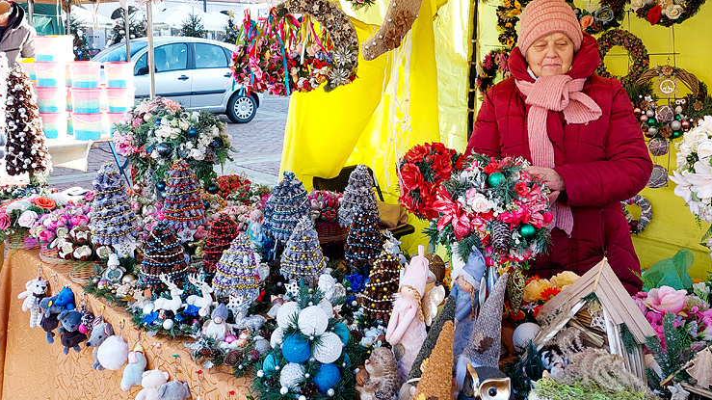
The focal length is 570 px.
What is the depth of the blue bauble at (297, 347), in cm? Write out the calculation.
Opposite edges: (297, 332), (297, 363)
Real size ≈ 8.6 cm
Apparent size = 363 - 332 = 31 px
Depth = focal length · real size / apparent size = 570 · 8.6 / 31 = 158.1 cm
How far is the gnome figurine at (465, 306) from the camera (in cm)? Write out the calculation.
Opposite edges: (459, 256), (454, 361)
Real size ≈ 28.0 cm
Apparent size = √((459 - 454)² + (361 - 256)²) = 105 px
Depth = focal length · real size / apparent size = 570 · 28.0 / 105 = 152.0 cm
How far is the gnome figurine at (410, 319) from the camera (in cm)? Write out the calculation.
Opposite edges: (422, 246), (402, 376)
Real size ≈ 36.5 cm
Apparent size = √((422 - 402)² + (376 - 246)²) = 132 px
Depth = focal length · real size / apparent size = 570 · 36.5 / 132 = 157.6 cm
